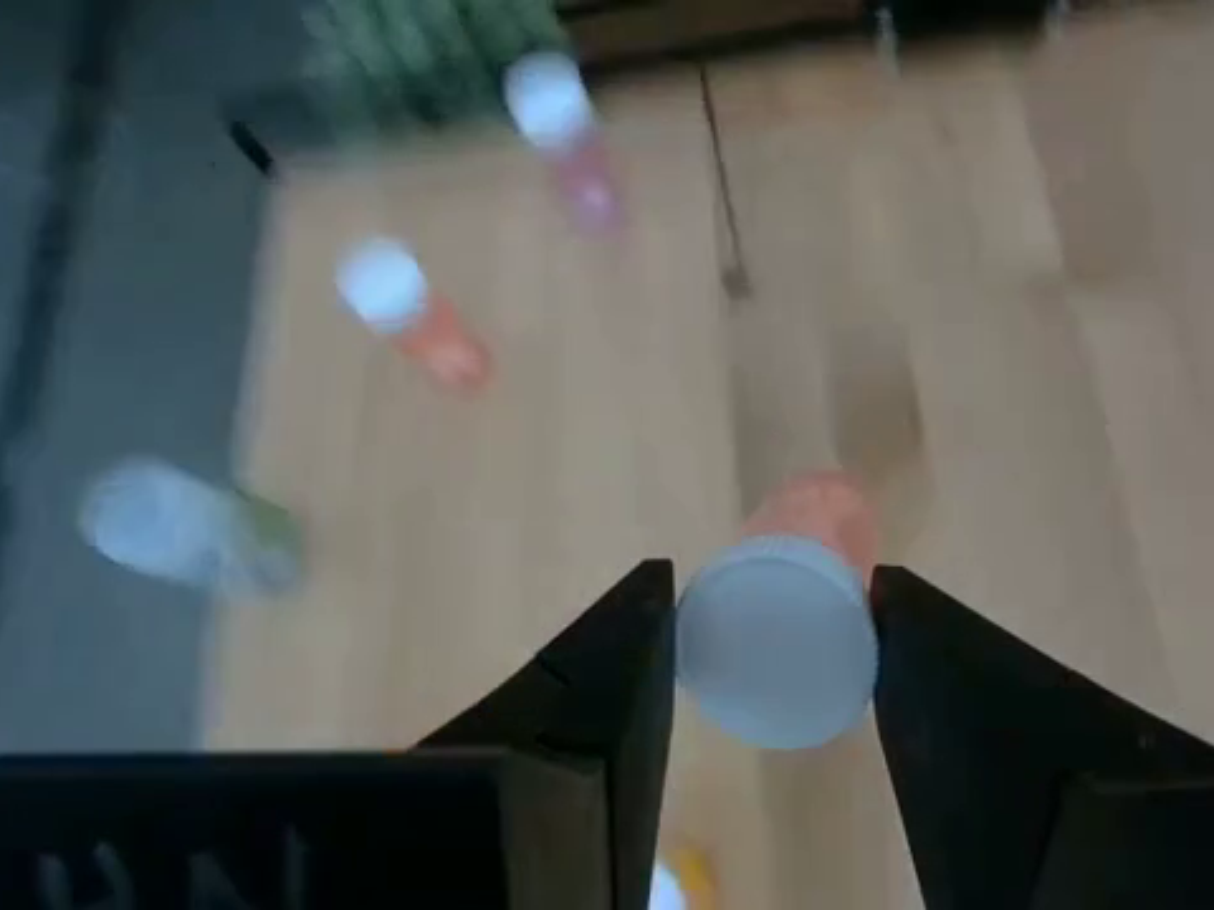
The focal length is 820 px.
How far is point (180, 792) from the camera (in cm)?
3.5
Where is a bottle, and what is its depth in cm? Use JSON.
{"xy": [383, 286], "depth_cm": 27.7}
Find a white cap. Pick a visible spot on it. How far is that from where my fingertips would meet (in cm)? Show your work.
Where the fingertips would meet: pixel (783, 607), depth ~ 11.0 cm
White cap: pixel (777, 628), depth ~ 9.3 cm
Ahead = object depth - fingertip depth = 9.3 - 11.0 = -1.7 cm
Right of the fingertips ~ -0.2 cm
Down from the fingertips ~ 0.0 cm
Distance = sqrt(ahead**2 + right**2 + down**2) = sqrt((-1.7)**2 + (-0.2)**2 + 0.0**2) = 1.7 cm
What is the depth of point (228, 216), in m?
1.565
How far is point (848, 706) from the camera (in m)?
0.093
